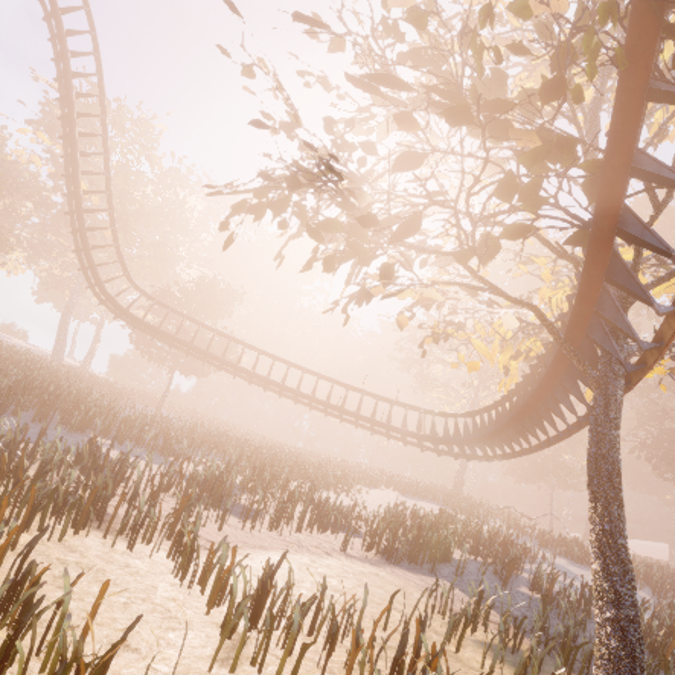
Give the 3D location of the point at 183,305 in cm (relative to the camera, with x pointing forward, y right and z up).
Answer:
(3880, -1150, 233)

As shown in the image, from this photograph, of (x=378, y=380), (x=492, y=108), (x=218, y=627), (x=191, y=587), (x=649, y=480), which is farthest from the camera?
(x=378, y=380)

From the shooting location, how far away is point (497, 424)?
59.1 feet

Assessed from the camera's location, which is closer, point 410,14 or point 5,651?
point 5,651

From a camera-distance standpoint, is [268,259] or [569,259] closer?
[569,259]

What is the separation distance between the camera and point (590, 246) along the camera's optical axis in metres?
7.04

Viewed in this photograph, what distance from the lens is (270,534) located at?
1377 cm

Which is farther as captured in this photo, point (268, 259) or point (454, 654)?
point (268, 259)

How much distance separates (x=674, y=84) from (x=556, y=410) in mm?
8947

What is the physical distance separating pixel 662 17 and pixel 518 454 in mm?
15237

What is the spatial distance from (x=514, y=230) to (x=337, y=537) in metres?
11.9

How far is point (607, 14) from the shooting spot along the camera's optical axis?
4876mm

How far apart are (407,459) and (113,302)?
51.6 m

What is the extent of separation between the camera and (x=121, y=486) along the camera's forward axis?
14.3 m

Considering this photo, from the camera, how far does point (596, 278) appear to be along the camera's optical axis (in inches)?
290

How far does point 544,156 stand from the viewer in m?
6.34

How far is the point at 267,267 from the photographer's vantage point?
67.1m

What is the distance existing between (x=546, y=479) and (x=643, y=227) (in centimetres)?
5212

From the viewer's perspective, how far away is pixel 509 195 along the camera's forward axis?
710 cm

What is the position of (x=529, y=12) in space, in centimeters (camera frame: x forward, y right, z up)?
(605, 243, 405)

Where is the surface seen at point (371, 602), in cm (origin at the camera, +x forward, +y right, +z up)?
(1068, 79, -597)

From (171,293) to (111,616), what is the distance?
32.7m

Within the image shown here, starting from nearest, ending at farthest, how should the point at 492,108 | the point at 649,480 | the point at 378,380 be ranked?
the point at 492,108 < the point at 649,480 < the point at 378,380
